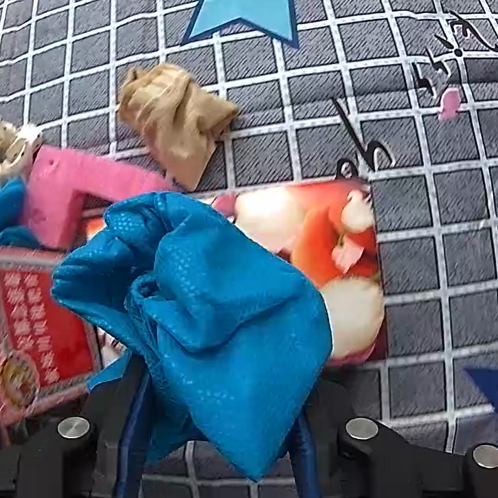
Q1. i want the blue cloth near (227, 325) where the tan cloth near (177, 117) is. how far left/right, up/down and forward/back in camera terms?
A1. left by 2.6 cm, up by 9.0 cm, forward by 15.8 cm

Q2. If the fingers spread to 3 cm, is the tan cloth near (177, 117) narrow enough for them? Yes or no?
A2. no

